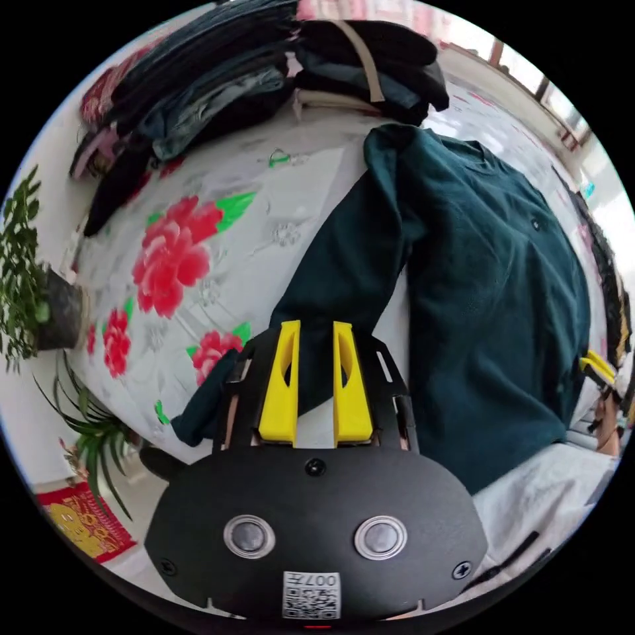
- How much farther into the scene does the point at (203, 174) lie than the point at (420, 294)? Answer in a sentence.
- The distance from the camera to the point at (203, 174) exceeds that to the point at (420, 294) by 6.8cm.
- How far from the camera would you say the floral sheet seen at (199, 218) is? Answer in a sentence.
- The floral sheet seen at (199, 218) is at a depth of 27.4cm.
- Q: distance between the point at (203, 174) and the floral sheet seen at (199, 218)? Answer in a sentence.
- The point at (203, 174) and the floral sheet seen at (199, 218) sit about 14.8cm from each other.
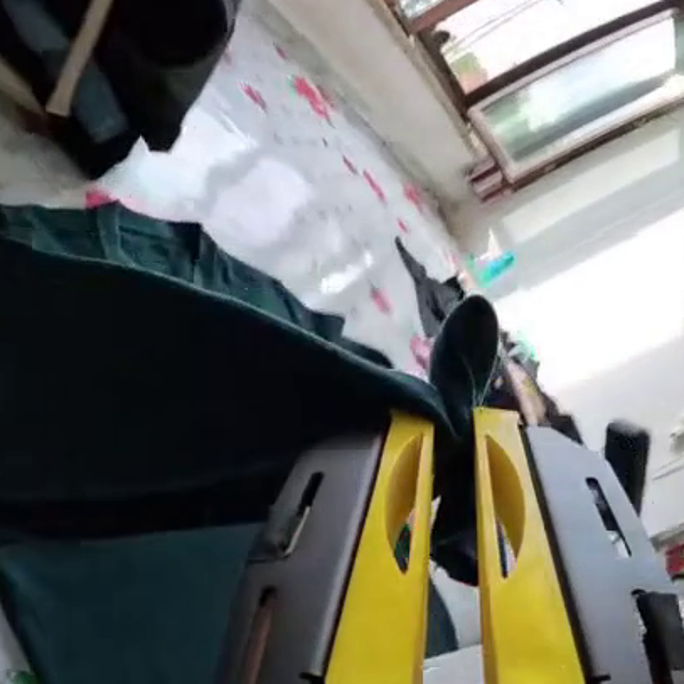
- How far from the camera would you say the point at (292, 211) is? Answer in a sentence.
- The point at (292, 211) is at a depth of 127.0cm.
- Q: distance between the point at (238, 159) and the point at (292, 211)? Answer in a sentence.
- The point at (238, 159) and the point at (292, 211) sit about 19.9cm from each other.
